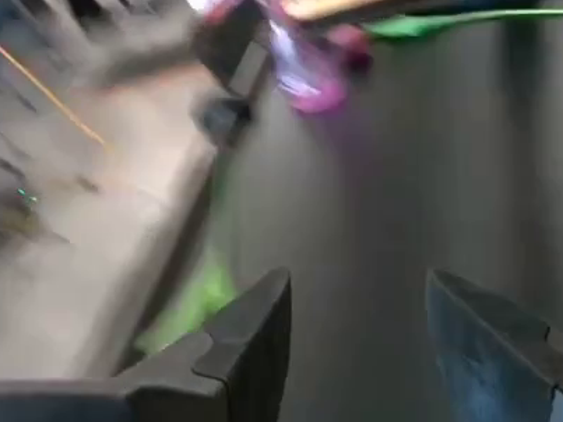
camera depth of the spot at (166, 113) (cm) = 263
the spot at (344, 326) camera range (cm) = 36
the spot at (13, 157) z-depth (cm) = 306
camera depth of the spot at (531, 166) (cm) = 37
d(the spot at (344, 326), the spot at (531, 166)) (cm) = 21
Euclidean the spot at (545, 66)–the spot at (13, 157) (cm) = 330
